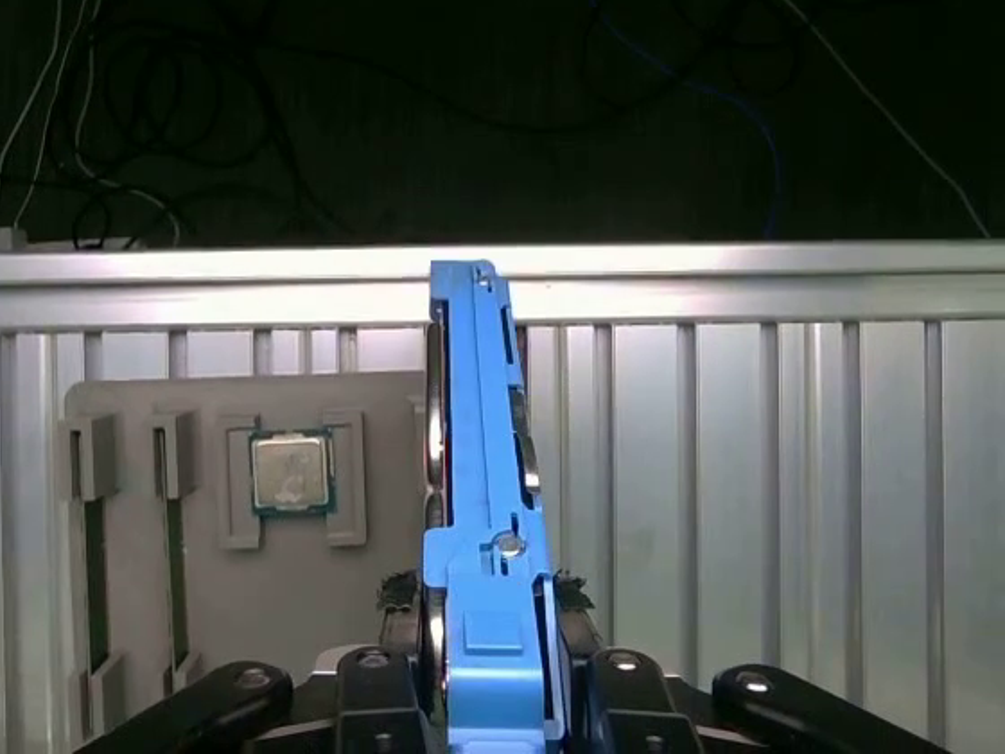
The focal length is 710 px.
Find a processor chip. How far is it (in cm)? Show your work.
Location: (289, 462)
Endpoints: (290, 433), (292, 511)
Apparent span = √((292 - 290)² + (511 - 433)²) = 78 px
Physical span ≈ 3.5 cm
Depth = focal length × physical span / apparent span = 710 × 3.5 / 78 = 31.9 cm
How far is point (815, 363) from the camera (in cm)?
33.7
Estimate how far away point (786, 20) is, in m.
1.160
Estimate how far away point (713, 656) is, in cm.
33.7
